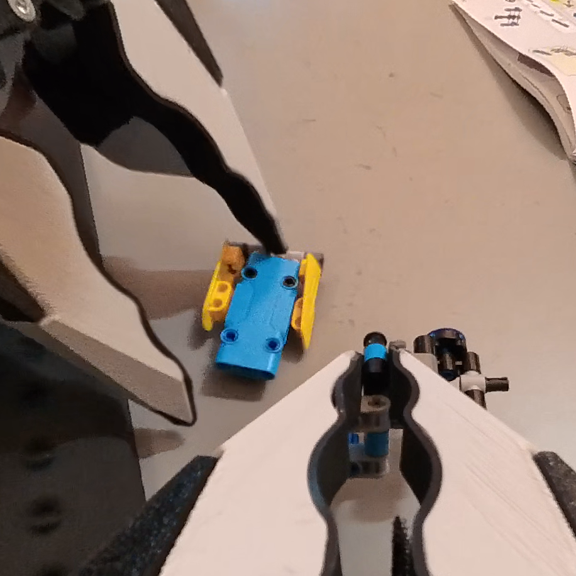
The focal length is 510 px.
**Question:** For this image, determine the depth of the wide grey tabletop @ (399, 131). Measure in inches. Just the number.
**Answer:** 12.4

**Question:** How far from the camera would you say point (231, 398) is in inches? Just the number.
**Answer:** 8.0

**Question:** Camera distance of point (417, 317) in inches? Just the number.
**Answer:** 8.9

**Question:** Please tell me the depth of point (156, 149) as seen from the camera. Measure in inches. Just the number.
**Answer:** 8.2

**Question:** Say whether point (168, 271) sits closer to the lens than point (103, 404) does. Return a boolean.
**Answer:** False

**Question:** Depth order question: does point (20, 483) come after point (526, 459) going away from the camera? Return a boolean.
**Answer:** True

